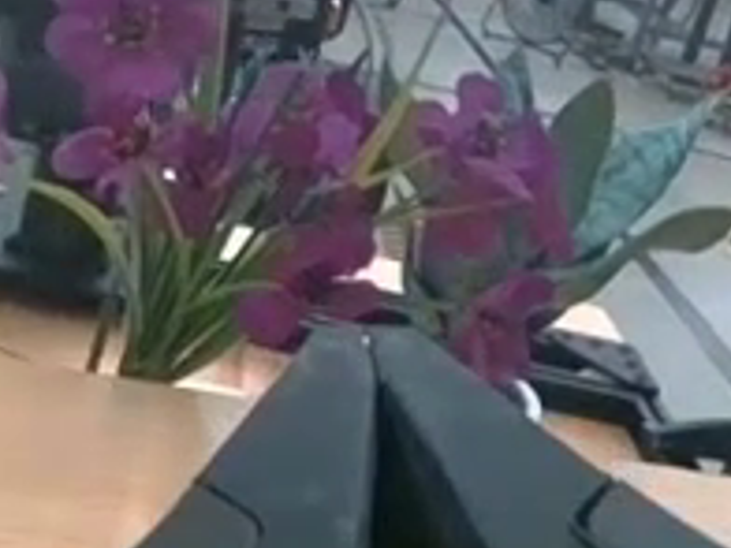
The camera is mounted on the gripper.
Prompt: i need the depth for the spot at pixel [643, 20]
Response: 4.228 m

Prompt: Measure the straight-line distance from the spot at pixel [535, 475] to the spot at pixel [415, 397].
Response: 0.016 m

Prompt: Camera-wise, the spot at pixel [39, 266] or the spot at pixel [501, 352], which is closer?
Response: the spot at pixel [501, 352]

